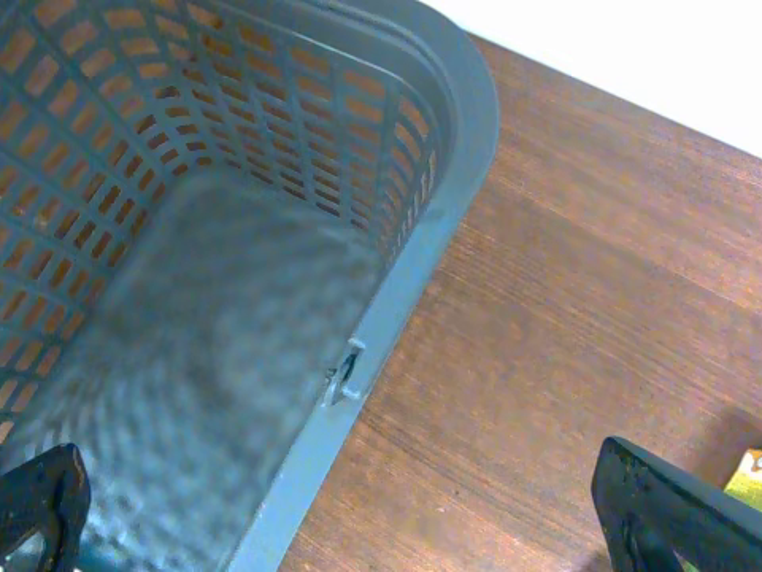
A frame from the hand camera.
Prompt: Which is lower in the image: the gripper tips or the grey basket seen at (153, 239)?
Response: the gripper tips

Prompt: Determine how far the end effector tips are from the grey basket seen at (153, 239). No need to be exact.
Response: 45 centimetres

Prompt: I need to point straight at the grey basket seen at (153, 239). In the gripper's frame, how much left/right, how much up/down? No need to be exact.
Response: left 19 centimetres, down 10 centimetres

